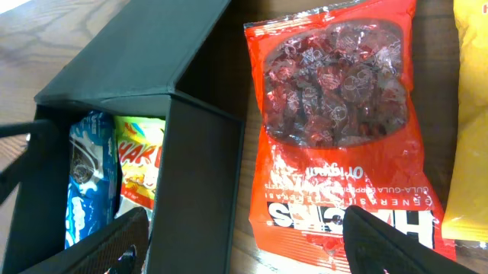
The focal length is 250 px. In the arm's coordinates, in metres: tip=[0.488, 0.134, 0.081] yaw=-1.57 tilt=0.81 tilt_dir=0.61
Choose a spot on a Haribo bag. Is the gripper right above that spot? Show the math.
Haribo bag: pixel (339, 160)
Spot straight below the gripper: (298, 212)
Gap right in the picture ≈ 0.027 m
Gap up in the picture ≈ 0.030 m
Picture right, in the arm's axes = (cos(yaw), sin(yaw)) = (cos(-1.57), sin(-1.57)) = (0.001, -1.000)
Picture up, in the arm's axes = (-sin(yaw), cos(yaw)) = (1.000, 0.001)
Move = gap right · picture right + gap up · picture up = 0.027 · (0.001, -1.000) + 0.030 · (1.000, 0.001) = (0.030, -0.027) m
Target = tip + move = (0.488, 0.134) + (0.030, -0.027) = (0.518, 0.107) m
Distance to move = √(0.030² + (-0.027)²) = 0.040 m
Lined up (within 0.02 m)? 0.040 ≥ 0.02, so no
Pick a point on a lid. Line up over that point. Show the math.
Lid: pixel (134, 59)
Spot straight below the gripper: (298, 212)
Gap right in the picture ≈ -0.114 m
Gap up in the picture ≈ 0.113 m
Picture right, in the arm's axes = (cos(yaw), sin(yaw)) = (cos(-1.57), sin(-1.57)) = (0.001, -1.000)
Picture up, in the arm's axes = (-sin(yaw), cos(yaw)) = (1.000, 0.001)
Move = gap right · picture right + gap up · picture up = -0.114 · (0.001, -1.000) + 0.113 · (1.000, 0.001) = (0.113, 0.114) m
Target = tip + move = (0.488, 0.134) + (0.113, 0.114) = (0.601, 0.248) m
Distance to move = √(0.113² + 0.114²) = 0.161 m
Lined up already (within 0.02 m)? 0.161 ≥ 0.02, so no
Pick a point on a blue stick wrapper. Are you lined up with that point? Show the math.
Blue stick wrapper: pixel (92, 186)
Spot straight below the gripper: (298, 212)
Gap right in the picture ≈ -0.196 m
Gap up in the picture ≈ 0.015 m
Picture right, in the arm's axes = (cos(yaw), sin(yaw)) = (cos(-1.57), sin(-1.57)) = (0.001, -1.000)
Picture up, in the arm's axes = (-sin(yaw), cos(yaw)) = (1.000, 0.001)
Move = gap right · picture right + gap up · picture up = -0.196 · (0.001, -1.000) + 0.015 · (1.000, 0.001) = (0.015, 0.196) m
Target = tip + move = (0.488, 0.134) + (0.015, 0.196) = (0.503, 0.330) m
Distance to move = √(0.015² + 0.196²) = 0.197 m
Lined up (within 0.02 m)? 0.197 ≥ 0.02, so no
